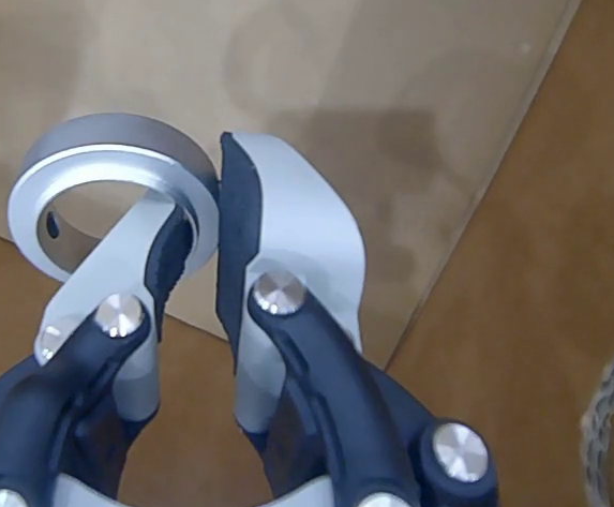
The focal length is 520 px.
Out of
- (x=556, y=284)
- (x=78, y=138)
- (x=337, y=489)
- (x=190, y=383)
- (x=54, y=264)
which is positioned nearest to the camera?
(x=337, y=489)

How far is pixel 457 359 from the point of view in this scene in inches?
7.75

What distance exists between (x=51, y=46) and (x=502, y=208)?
0.719 feet

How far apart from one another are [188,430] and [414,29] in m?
0.19

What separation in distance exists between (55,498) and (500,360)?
5.37 inches

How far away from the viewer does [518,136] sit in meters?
0.23

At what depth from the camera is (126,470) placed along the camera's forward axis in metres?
0.18

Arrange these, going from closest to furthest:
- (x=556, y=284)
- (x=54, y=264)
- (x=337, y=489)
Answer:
(x=337, y=489), (x=54, y=264), (x=556, y=284)

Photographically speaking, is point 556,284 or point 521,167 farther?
point 521,167

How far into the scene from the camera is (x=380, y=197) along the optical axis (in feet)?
0.79

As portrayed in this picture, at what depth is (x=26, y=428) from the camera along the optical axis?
67mm

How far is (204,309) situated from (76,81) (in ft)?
0.44

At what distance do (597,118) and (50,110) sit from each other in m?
0.23

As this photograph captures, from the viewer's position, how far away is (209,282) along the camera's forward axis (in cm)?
26.2

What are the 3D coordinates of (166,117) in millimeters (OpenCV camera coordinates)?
(-70, -65, 235)

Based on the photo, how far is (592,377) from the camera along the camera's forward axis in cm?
12.7

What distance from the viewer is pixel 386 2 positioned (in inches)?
8.38

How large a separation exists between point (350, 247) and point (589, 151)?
0.11 m

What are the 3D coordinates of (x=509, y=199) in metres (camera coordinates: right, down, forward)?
(0.074, -0.020, 0.207)

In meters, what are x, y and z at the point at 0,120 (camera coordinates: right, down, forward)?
(-0.165, -0.069, 0.243)

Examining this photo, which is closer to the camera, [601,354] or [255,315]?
[255,315]

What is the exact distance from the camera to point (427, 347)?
22.9 cm

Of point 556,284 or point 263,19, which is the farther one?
point 263,19
